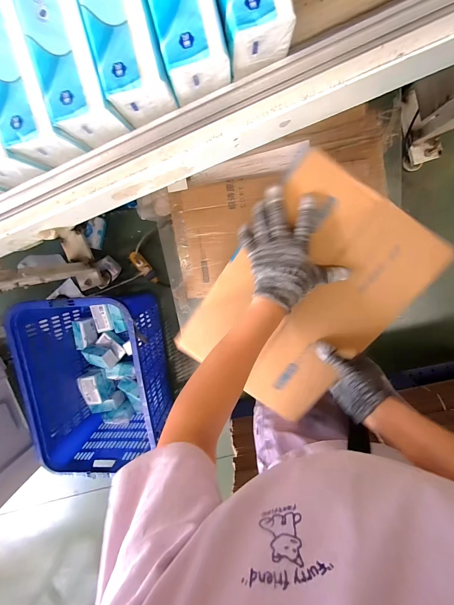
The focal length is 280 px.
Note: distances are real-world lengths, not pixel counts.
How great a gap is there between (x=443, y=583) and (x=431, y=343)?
122.6 centimetres

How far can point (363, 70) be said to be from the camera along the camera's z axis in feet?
1.03

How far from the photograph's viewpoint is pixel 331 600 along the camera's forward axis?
0.16 metres

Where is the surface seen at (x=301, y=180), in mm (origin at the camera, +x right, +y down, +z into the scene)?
(100, -165, 373)

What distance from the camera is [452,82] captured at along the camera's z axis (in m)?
0.56

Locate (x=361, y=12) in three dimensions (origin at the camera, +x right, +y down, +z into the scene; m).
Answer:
(0.149, -0.321, 0.307)

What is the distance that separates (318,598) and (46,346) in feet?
4.07

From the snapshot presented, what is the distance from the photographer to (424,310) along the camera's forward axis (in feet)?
3.83

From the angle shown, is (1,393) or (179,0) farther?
(1,393)

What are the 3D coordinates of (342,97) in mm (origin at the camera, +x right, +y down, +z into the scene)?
(158, -280, 379)

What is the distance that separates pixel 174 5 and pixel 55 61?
11.8 centimetres

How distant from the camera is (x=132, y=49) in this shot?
0.25 meters

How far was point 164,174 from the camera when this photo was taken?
0.37m

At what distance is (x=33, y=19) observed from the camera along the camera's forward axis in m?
0.25

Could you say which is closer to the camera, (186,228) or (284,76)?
(284,76)

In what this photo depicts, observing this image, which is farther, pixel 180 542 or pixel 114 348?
pixel 114 348

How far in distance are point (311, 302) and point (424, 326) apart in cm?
101.1

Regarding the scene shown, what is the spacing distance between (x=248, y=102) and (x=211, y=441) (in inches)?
15.05

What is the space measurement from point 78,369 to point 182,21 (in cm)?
133.9

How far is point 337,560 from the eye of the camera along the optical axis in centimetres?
18.2

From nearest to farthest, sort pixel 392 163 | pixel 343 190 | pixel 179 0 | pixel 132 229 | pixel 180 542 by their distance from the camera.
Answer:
1. pixel 180 542
2. pixel 179 0
3. pixel 343 190
4. pixel 392 163
5. pixel 132 229

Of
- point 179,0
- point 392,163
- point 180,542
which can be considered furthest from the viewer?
point 392,163

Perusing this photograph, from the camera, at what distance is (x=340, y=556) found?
0.18 m
